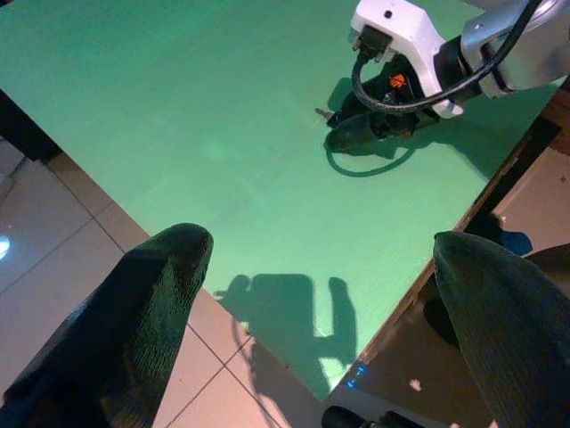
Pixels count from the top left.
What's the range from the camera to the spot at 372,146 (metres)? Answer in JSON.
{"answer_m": 0.349}
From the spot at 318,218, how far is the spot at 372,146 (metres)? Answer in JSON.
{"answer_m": 0.095}
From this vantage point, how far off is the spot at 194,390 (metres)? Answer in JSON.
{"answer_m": 0.756}
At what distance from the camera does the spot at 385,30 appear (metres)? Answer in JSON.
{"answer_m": 0.240}
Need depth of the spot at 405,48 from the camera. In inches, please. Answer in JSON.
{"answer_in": 9.6}
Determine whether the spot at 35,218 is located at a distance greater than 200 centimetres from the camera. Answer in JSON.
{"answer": false}
